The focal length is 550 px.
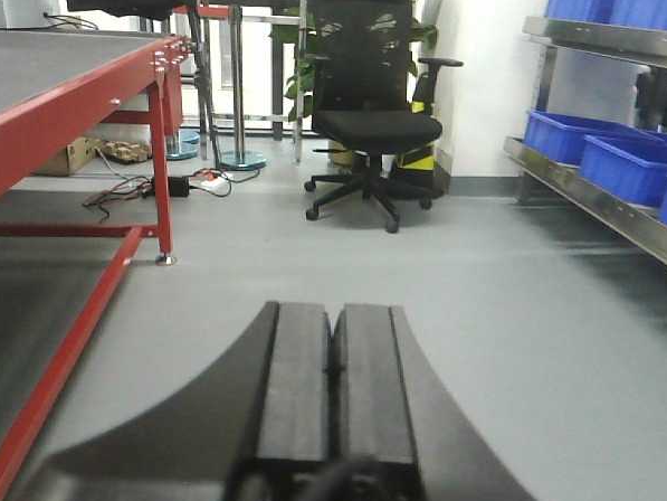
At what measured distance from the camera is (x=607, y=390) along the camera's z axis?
154.4 cm

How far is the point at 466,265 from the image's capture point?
85.55 inches

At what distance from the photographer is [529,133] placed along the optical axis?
253.8 centimetres

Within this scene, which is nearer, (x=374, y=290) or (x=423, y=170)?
(x=374, y=290)

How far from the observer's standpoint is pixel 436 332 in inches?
68.34

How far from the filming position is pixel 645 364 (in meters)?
1.660

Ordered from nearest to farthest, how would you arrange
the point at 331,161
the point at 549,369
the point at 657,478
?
1. the point at 657,478
2. the point at 549,369
3. the point at 331,161

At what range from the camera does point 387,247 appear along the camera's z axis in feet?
7.482

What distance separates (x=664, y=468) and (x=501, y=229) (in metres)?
1.345

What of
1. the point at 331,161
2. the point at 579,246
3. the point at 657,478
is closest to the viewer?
the point at 657,478

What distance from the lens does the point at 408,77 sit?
2.775 meters

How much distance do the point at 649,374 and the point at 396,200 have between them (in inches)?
57.57

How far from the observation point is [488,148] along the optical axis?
2800 millimetres

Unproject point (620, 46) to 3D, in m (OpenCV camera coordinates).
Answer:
(0.972, -0.692, 1.864)

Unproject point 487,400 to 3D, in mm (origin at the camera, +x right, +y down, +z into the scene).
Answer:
(404, 392, 1478)

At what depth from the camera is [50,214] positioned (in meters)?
2.460

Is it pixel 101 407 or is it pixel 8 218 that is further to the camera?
pixel 8 218

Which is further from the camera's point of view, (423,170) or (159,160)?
(423,170)

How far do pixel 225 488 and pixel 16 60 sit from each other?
4.932ft

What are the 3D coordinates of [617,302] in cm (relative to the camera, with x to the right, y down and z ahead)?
(99.4, 18.0, 197.4)

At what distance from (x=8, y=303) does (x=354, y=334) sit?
194.2 centimetres

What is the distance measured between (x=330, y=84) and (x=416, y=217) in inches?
31.21
